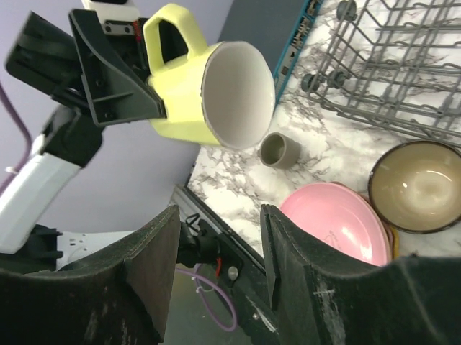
> If a spotlight crossed the photo starting at the left edge, would it light the pink plate at x=327, y=210 after or before lighting the centre?
[a] after
[b] before
a
> Were the photo reflected across its vertical midline, where would the pink plate at x=327, y=210 end up, right or left?
[a] left
[b] right
a
> Which half of the frame is the better place to drop a tool that must not touch the brown bowl at x=415, y=180, right or left?
[a] right
[b] left
b
